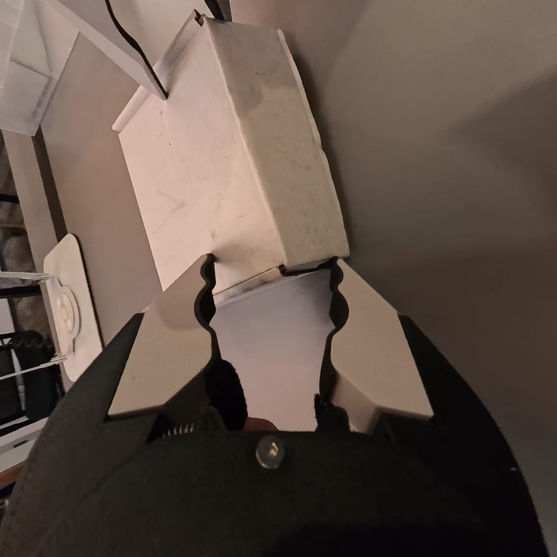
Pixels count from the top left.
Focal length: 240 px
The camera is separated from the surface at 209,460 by 47 millimetres.
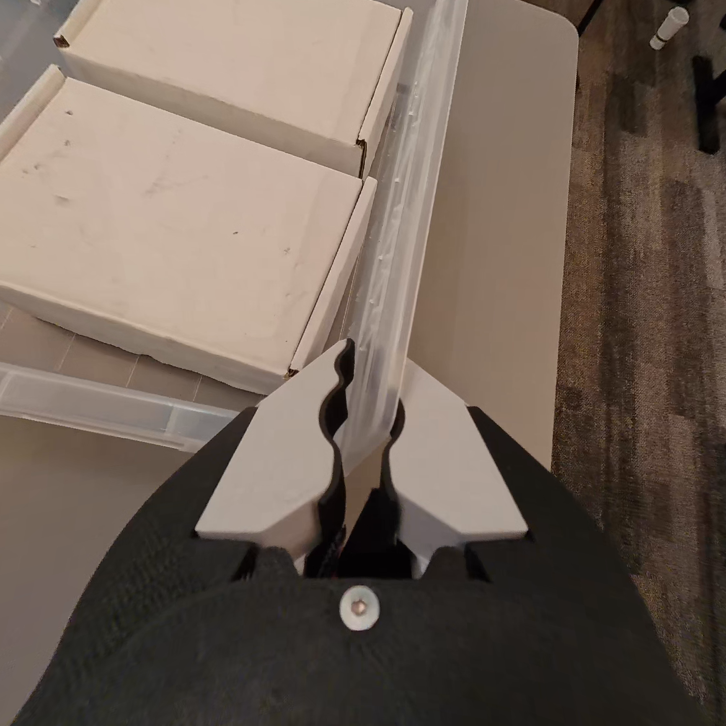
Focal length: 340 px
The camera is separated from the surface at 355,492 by 178 millimetres.
